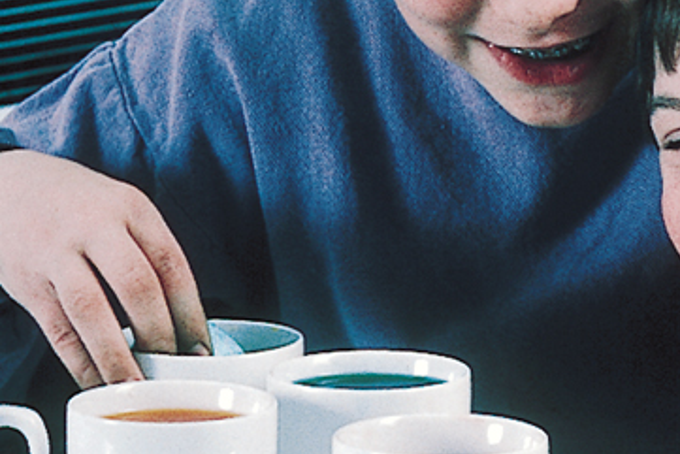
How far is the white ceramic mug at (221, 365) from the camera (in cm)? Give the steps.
Opposite edges: (134, 348), (289, 359)
Actual size ≈ 6.3 cm
Apparent size = √((289 - 134)² + (359 - 348)²) = 155 px
Focal length ≈ 5290 px
Distance from the camera = focal length × actual size / apparent size = 5290 × 6.3 / 155 = 215.0 cm
